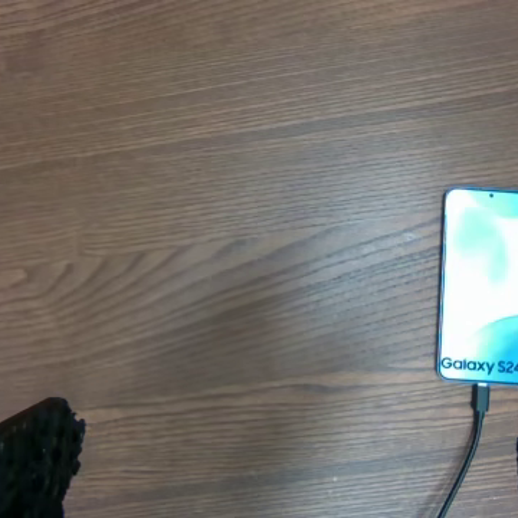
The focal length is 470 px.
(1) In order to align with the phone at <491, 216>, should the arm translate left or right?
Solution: I'd say right.
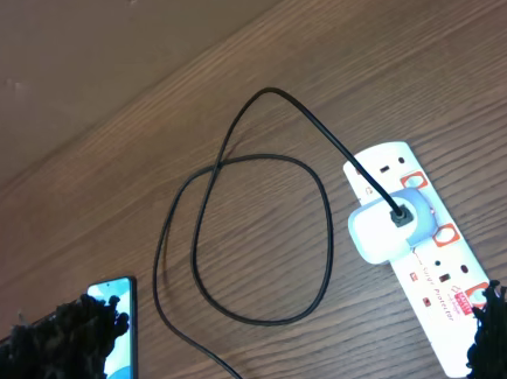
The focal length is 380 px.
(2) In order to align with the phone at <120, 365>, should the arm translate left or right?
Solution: I'd say left.
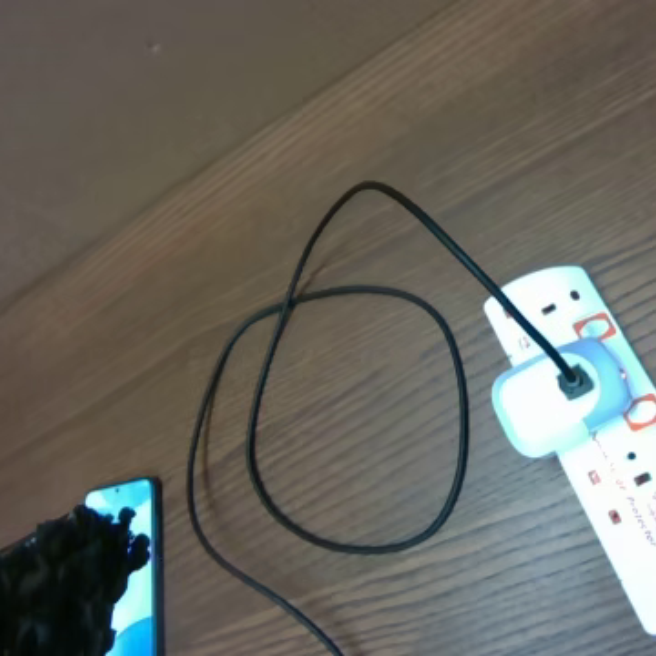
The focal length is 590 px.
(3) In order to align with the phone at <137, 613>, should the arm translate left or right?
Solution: I'd say left.
